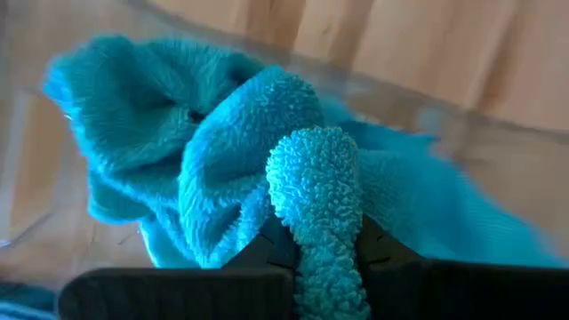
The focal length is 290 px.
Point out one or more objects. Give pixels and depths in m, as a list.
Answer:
- fuzzy teal microfiber towel (316, 186): 0.081 m

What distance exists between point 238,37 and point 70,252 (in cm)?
22.3

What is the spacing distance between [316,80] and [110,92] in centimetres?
13.2

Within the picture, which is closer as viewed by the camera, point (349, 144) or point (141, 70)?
point (349, 144)

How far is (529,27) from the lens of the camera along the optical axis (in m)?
0.192

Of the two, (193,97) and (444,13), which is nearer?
(193,97)

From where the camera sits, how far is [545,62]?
0.642 ft

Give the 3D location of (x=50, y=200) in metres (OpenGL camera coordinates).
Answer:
(-0.193, -0.031, -0.232)

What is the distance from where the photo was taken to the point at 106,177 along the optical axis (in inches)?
4.63

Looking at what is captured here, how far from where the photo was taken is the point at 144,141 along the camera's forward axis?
0.395ft

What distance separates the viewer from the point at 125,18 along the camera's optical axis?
20.5 cm

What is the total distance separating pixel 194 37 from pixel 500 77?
0.713 feet

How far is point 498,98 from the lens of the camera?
0.201m

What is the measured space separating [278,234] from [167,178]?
2.72 inches

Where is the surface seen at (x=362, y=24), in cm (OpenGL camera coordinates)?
(5.2, 9.5, -19.8)

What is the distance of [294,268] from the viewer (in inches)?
2.40

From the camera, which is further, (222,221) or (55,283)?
(55,283)

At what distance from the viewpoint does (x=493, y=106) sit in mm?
202
